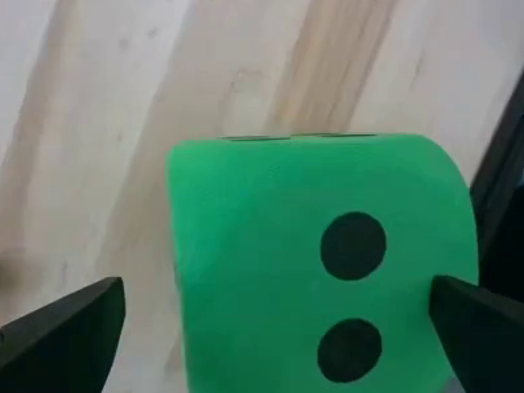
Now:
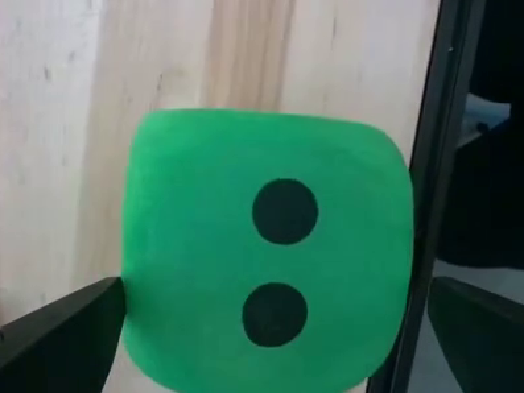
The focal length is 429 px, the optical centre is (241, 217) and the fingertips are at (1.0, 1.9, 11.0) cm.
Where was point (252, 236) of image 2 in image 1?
[319, 271]
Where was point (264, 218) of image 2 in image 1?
[332, 253]
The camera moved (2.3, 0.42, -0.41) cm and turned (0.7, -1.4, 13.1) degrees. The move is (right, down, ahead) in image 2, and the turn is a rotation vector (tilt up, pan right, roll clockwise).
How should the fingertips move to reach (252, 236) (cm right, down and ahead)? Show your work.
Match in image 1: (319, 271)
Lens distortion: small
Corrected for the turn = (319, 271) rotated by (-0.7, 1.4, -13.1) degrees = (341, 256)
Disparity in x = 341 - 252 = 89 px
Pixels from centre = 341 - 241 = 100 px
Depth = (focal length * move right - pixels from centre * move ahead) / disparity = (429 * 2.3 - 100 * (-0.41)) / 89 = (986.7 - (-41)) / 89 = 1027.7 / 89 = 11.5 cm
Right of the camera = (x - centre x) * depth / focal length = (252 - 241) * 11.5 / 429 = 0.3 cm
Down from the camera = (y - centre y) * depth / focal length = (236 - 217) * 11.5 / 429 = 0.5 cm
Offset = (right, down, depth) - fingertips = (0.3, 0.5, 11.5) - (1.0, 1.9, 11.0) = (-0.7, -1.4, 0.5) cm
If I closed now, would that point be between the fingertips? maybe
